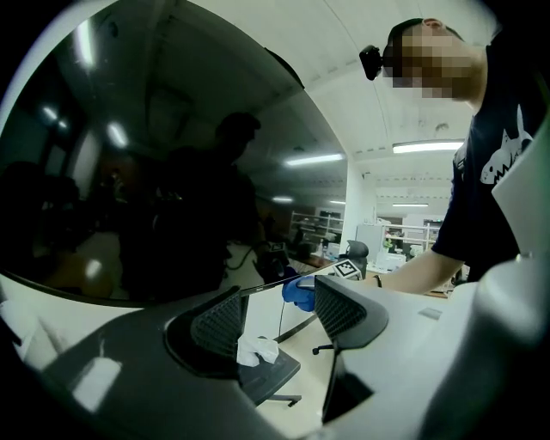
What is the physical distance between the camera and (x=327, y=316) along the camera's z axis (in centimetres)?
7.2

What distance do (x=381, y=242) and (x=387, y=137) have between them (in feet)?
6.206

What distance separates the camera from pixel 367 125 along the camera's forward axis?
61.06 inches

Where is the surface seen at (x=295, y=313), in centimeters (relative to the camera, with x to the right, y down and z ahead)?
(19.0, 101.9, 117.4)

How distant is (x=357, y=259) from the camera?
1171 millimetres

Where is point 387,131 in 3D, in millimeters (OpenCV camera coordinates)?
(1779, -1371, 1495)

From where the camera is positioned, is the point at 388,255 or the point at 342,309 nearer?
the point at 342,309

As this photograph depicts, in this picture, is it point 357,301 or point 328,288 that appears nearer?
point 357,301

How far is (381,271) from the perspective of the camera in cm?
152.0

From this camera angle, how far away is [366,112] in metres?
1.314

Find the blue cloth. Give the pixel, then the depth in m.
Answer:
(300,291), 0.361 m

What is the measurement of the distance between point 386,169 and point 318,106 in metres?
2.416

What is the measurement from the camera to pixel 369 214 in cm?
274.8

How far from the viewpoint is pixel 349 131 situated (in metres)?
1.785

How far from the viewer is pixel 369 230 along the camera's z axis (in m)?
2.275

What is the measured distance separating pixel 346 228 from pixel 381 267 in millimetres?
869

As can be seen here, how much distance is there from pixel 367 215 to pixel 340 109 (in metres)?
2.361
